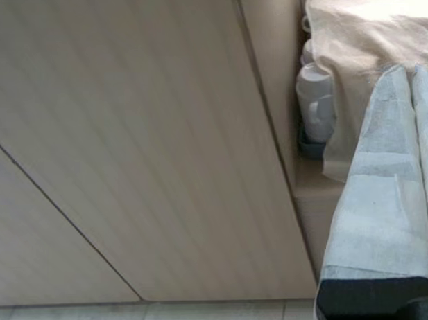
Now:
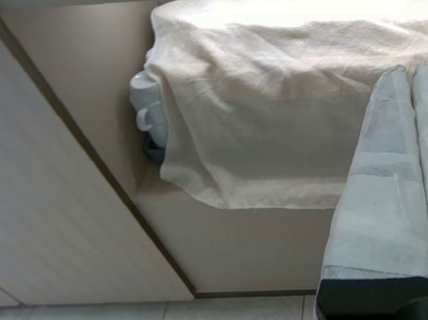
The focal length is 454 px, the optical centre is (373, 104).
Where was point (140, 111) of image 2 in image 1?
[311, 104]
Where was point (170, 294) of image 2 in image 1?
[296, 292]
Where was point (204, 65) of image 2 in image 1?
[372, 58]
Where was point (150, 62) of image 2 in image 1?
[318, 54]
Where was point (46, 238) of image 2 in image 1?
[194, 233]
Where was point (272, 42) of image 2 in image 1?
out of view
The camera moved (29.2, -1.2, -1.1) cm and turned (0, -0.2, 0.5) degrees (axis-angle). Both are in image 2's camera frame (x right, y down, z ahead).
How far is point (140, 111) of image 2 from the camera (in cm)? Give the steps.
Same point in image 1: (311, 104)
Lens distortion: small
Without the rotation = (311, 104) rotated by (0, 0.2, -0.5) degrees = (313, 105)
Disparity in x = 313 - 140 = 173 px
Pixels from centre = 313 - 373 = -60 px
Depth = (focal length · move right - pixels from centre · move ahead) / disparity = (454 · 29.2 - (-60) · (-1.1)) / 173 = (13256.8 - 66) / 173 = 13190.8 / 173 = 76.2 cm
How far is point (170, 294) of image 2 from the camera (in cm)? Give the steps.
Same point in image 1: (296, 292)
Lens distortion: small
Without the rotation = (296, 292) rotated by (0, 0.2, -0.5) degrees = (299, 293)
Disparity in x = 299 - 170 = 129 px
Pixels from centre = 299 - 373 = -74 px
Depth = (focal length · move right - pixels from centre · move ahead) / disparity = (454 · 29.2 - (-74) · (-1.1)) / 129 = (13256.8 - 81.4) / 129 = 13175.4 / 129 = 102.1 cm
